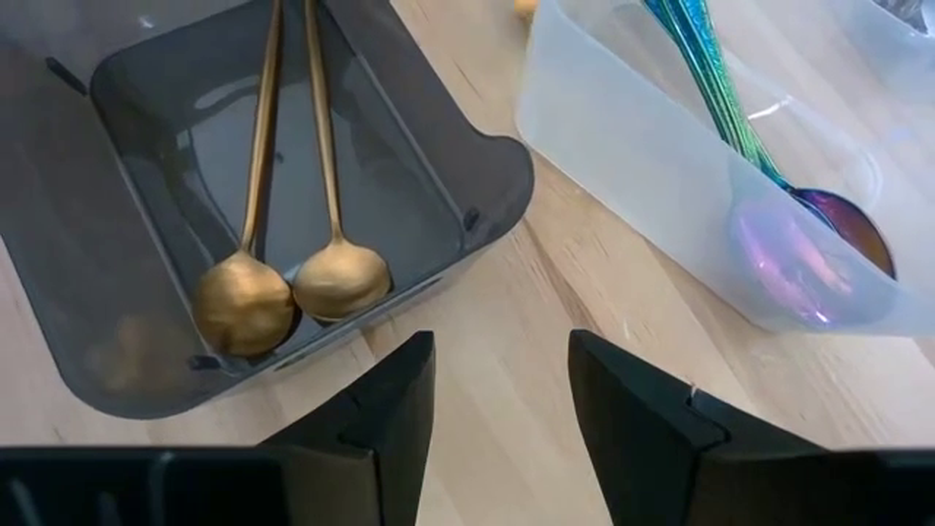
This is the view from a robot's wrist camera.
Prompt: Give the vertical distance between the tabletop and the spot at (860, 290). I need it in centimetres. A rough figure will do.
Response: Approx. 5 centimeters.

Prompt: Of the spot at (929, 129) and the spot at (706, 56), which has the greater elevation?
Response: The spot at (706, 56).

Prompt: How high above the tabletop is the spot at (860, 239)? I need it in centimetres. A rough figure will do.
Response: Approx. 4 centimeters.

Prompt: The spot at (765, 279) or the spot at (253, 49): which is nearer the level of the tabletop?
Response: The spot at (253, 49).

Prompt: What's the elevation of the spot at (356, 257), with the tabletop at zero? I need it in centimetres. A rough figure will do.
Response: Approx. 2 centimeters.

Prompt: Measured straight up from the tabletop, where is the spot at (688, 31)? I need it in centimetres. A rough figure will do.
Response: Approx. 3 centimeters.

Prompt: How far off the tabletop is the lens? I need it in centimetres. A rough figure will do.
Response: Approx. 21 centimeters.

